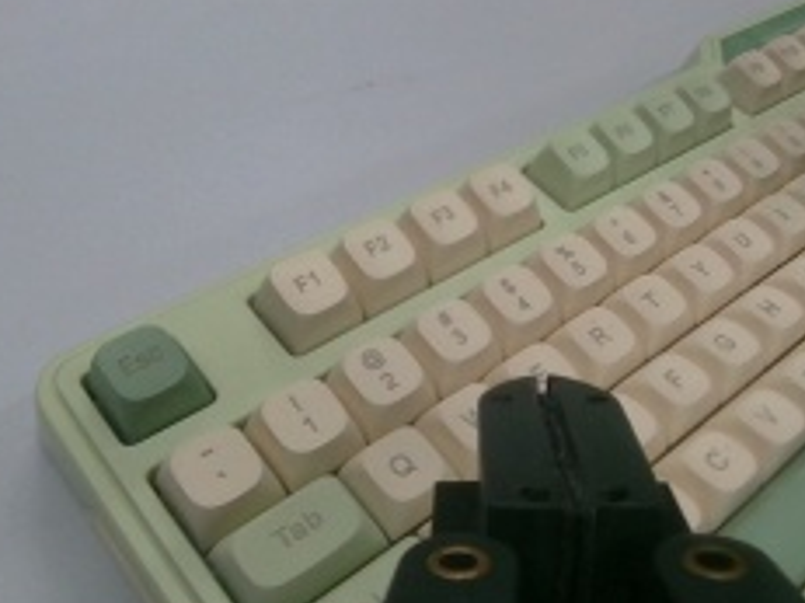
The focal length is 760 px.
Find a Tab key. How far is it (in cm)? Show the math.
Pixel: (297, 538)
Edges: (235, 594), (360, 506)
Size in pixels = √((360 − 235)² + (594 − 506)²) = 153 px
Real size ≈ 2.6 cm
Depth = focal length × real size / size in pixels = 760 × 2.6 / 153 = 12.9 cm
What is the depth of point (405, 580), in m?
0.067
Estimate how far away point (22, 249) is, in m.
0.212
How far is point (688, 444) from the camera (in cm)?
15.8
